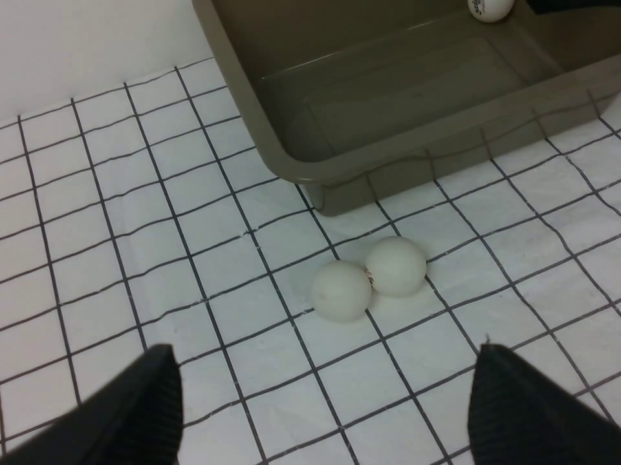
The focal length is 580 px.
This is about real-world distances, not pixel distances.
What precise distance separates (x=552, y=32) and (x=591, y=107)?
4.04 inches

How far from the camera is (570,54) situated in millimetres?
486

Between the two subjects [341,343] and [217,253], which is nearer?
[341,343]

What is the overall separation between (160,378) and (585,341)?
0.329m

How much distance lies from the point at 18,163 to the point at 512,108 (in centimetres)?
38.7

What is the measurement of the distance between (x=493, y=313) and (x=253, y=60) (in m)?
0.293

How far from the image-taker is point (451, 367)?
0.359 meters

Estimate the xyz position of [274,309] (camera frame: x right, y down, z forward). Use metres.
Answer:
(-0.024, 0.052, 0.392)

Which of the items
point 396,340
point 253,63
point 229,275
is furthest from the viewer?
point 253,63

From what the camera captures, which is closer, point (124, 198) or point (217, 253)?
point (217, 253)

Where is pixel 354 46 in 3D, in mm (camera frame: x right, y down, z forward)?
(40, -170, 535)

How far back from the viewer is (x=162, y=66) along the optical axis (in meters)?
0.537

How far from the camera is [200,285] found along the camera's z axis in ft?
1.336

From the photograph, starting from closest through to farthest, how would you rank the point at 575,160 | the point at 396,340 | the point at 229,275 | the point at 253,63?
the point at 396,340
the point at 229,275
the point at 575,160
the point at 253,63

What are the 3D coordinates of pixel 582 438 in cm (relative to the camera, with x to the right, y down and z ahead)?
(3.7, 2.8, 8.0)

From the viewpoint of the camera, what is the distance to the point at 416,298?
1.273 feet

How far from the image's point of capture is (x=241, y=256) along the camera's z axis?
419 mm

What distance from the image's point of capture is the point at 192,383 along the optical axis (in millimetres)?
366

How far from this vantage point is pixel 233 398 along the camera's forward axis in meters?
0.358

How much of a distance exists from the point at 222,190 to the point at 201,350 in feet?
0.438

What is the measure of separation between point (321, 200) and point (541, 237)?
156 millimetres

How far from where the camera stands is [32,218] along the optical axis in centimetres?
45.3
